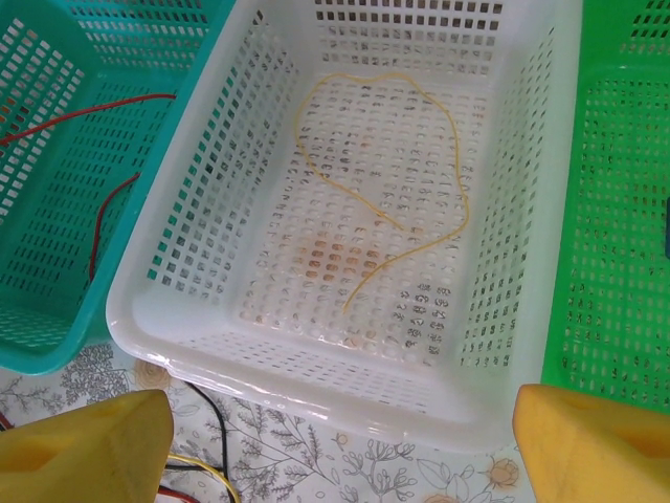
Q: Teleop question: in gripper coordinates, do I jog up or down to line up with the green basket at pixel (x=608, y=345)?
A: down
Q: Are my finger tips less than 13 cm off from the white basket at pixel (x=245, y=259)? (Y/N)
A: N
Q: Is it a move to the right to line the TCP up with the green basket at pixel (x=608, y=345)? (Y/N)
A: Y
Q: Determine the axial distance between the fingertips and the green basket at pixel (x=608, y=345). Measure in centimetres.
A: 17.0 cm
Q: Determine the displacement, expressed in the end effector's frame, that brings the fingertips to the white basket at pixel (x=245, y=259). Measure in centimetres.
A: 8.2 cm to the left, 9.0 cm down and 26.0 cm forward
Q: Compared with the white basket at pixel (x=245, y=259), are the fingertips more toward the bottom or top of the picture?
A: bottom
